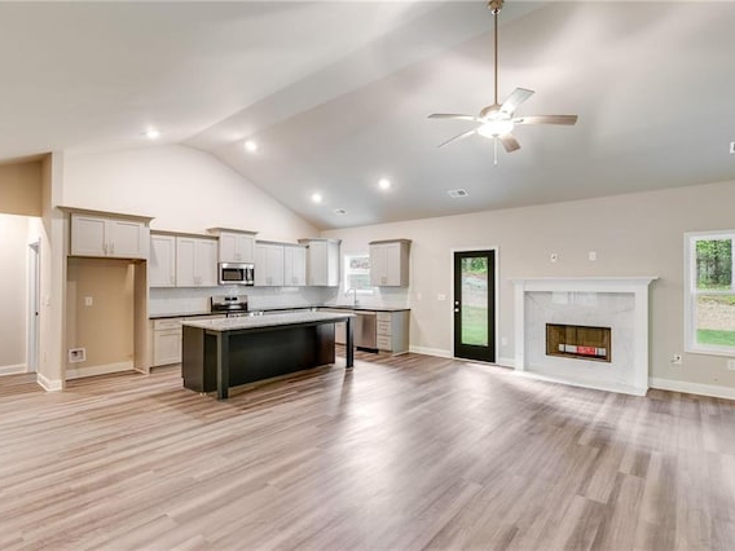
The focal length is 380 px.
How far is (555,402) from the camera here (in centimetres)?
454

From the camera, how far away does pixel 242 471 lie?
289 cm

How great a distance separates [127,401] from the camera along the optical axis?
454cm

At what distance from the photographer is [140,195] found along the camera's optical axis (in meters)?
6.29

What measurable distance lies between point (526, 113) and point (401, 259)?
3.87 metres

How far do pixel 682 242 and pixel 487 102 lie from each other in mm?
3274

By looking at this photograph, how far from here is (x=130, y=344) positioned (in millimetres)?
6136

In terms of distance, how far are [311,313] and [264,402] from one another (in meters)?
2.01

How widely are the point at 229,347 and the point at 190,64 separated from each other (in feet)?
10.5

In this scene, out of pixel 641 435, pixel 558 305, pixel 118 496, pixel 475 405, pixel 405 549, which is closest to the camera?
pixel 405 549

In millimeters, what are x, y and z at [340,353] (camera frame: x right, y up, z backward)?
(-511, -1532, -7499)

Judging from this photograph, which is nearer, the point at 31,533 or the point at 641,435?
the point at 31,533

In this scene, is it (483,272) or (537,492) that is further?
(483,272)

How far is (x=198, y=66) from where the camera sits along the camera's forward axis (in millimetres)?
3101

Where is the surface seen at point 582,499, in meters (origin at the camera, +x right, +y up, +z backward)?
(1.43, -1.49, -2.49)

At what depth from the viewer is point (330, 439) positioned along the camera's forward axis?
3464 mm

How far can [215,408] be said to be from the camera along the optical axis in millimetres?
4304

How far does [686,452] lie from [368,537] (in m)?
2.89

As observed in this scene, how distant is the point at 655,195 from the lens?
16.7ft

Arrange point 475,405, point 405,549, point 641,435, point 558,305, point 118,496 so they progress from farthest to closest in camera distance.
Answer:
point 558,305 → point 475,405 → point 641,435 → point 118,496 → point 405,549

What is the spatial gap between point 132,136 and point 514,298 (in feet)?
19.9

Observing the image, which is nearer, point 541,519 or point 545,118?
point 541,519

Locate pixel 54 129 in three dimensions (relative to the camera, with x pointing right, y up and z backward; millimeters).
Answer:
(-3263, 1525, -4086)
